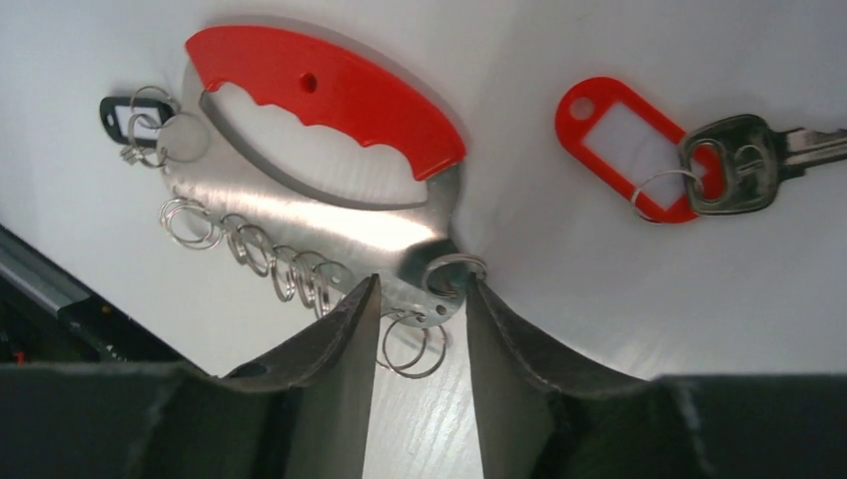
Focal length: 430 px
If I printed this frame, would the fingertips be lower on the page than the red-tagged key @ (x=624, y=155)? yes
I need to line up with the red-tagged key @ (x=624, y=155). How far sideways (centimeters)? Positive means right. +5.7
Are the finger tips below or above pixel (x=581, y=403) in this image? above
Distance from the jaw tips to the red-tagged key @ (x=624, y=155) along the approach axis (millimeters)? 12
